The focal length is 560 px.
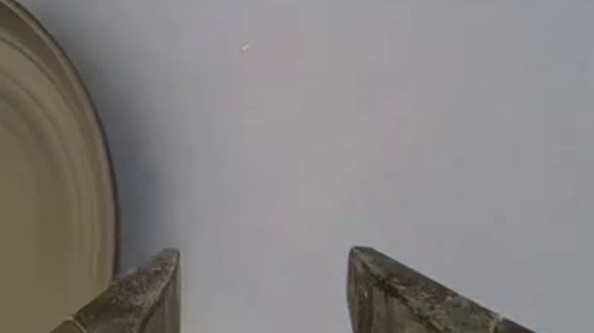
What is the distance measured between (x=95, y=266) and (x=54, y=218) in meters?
0.027

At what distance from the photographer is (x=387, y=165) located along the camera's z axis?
178 mm

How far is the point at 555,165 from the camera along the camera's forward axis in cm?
17.0

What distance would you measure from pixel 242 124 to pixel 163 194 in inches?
1.44

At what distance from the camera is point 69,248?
7.28 inches

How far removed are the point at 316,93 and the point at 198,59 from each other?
0.142ft

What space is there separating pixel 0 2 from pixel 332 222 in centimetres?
13.1

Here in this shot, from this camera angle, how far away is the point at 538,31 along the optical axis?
0.576 ft

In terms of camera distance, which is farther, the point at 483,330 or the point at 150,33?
the point at 150,33

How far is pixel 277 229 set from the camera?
0.181 m

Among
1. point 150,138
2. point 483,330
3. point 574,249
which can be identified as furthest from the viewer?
point 150,138

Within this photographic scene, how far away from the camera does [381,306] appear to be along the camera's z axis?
0.091 meters

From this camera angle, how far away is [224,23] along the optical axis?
0.630 feet

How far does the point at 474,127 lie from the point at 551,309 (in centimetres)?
5.6

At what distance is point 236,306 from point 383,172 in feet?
0.209

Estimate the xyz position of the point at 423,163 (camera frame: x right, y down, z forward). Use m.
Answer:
(0.038, -0.001, 0.176)

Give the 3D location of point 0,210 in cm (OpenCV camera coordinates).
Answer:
(-11.0, 1.6, 19.3)

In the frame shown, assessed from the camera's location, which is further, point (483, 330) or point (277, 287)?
point (277, 287)

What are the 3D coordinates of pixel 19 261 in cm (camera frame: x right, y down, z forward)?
(-10.0, 3.5, 18.9)

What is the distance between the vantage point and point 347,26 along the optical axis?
18.5 centimetres

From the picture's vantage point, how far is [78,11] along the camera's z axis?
0.202 meters

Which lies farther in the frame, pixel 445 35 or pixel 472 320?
pixel 445 35

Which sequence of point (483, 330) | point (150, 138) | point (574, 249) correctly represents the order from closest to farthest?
point (483, 330)
point (574, 249)
point (150, 138)
